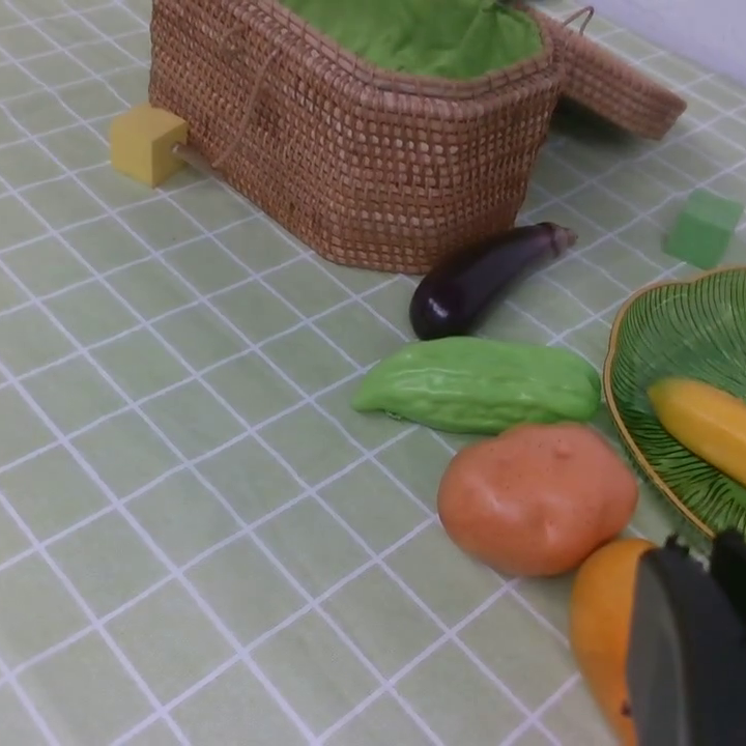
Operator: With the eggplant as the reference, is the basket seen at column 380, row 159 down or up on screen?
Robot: Up.
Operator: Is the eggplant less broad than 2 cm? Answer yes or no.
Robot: No.
